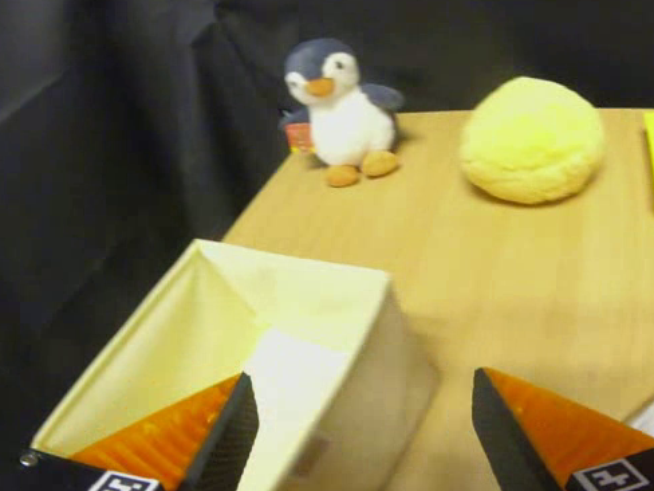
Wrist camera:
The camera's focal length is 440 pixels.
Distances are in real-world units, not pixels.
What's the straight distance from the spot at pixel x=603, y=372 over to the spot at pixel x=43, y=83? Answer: 95.6 cm
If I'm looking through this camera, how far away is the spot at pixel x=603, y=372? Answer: 30.1 cm
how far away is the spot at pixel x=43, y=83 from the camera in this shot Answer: 64.7 cm
